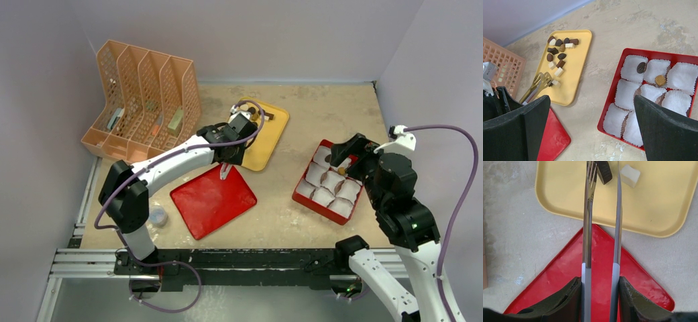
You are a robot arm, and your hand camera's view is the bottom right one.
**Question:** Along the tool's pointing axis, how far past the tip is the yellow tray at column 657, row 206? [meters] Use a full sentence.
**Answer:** Projected onto the approach axis, the distance from the fingertips to the yellow tray at column 657, row 206 comes to 0.129 m.

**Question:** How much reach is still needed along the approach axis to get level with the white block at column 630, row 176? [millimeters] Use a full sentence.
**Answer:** Along where the gripper points, the separation between its tips and the white block at column 630, row 176 is 133 mm.

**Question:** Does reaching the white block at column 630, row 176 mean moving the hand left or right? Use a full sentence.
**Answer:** With the gripper as reference, the white block at column 630, row 176 sits to the right.

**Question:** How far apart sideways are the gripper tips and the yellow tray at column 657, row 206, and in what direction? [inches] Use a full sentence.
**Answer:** The off-center distance of the yellow tray at column 657, row 206 from the gripper centerline is 3.1 in right.

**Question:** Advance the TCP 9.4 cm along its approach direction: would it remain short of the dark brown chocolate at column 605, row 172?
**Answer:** yes

